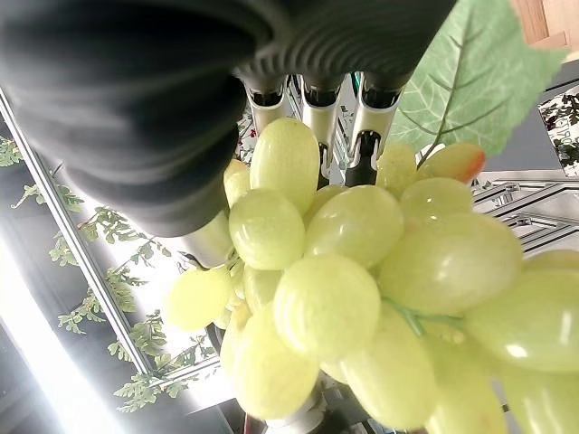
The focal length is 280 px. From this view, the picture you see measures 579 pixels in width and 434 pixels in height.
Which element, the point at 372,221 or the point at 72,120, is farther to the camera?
the point at 372,221

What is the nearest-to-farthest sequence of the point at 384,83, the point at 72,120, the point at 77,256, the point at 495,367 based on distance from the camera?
the point at 72,120 < the point at 495,367 < the point at 384,83 < the point at 77,256

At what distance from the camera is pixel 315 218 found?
0.284ft

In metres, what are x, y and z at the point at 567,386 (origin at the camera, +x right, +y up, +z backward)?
(0.063, -0.033, -0.060)

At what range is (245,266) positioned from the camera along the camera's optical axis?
0.309 feet

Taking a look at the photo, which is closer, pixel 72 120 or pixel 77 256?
pixel 72 120

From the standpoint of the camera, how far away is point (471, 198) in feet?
0.31

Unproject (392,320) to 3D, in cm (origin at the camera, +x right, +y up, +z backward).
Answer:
(2.9, -2.2, -7.2)

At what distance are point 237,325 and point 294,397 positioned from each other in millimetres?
42

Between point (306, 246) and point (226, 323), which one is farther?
point (226, 323)

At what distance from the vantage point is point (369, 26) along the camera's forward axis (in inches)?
2.50

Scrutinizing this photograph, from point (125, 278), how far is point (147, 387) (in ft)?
1.47

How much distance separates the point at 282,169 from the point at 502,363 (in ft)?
0.25

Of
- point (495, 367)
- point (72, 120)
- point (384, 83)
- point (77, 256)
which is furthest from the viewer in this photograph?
point (77, 256)

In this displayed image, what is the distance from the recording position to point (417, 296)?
7.1 centimetres

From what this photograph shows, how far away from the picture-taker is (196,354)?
1191 millimetres

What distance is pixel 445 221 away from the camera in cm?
7.2

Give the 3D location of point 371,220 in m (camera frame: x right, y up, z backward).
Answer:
(0.024, 0.003, -0.073)

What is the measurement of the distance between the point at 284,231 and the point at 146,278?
1262 millimetres

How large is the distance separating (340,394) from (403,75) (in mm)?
202

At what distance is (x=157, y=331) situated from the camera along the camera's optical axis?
1.18 meters

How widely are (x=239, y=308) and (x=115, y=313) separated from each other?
4.061 ft

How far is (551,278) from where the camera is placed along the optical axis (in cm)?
6.3
